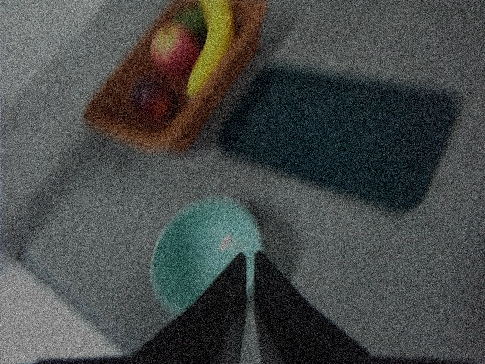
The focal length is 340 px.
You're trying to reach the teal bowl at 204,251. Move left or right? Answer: Left, no doubt.
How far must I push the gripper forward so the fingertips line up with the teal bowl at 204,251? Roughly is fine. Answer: Something like 24 centimetres.
